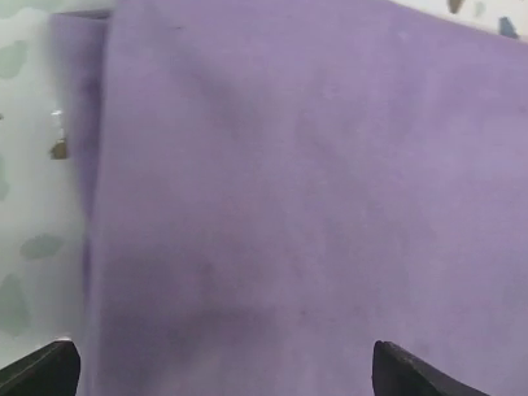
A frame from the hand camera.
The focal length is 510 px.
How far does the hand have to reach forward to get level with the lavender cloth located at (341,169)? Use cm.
Looks like 8.5cm.

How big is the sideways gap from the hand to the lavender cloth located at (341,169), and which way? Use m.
0.046m right.

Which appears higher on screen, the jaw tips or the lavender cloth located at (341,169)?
In the frame, the lavender cloth located at (341,169) appears higher than the jaw tips.

